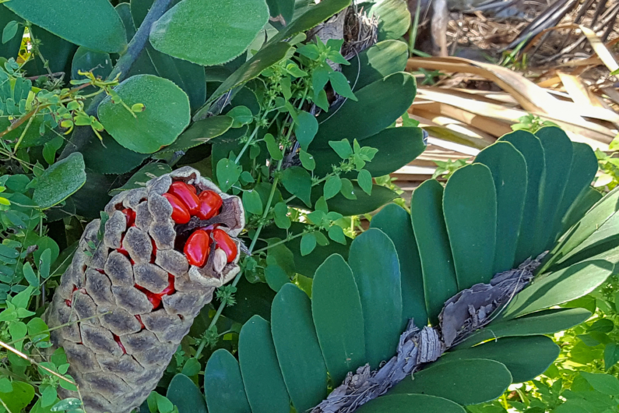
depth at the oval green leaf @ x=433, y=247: 17.8 inches
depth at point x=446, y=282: 17.9 inches
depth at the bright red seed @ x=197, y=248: 13.5 inches
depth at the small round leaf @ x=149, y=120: 14.7 inches
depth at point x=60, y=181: 15.1 inches
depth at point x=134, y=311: 14.5 inches
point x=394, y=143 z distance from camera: 20.3 inches
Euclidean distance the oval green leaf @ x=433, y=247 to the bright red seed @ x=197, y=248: 6.7 inches
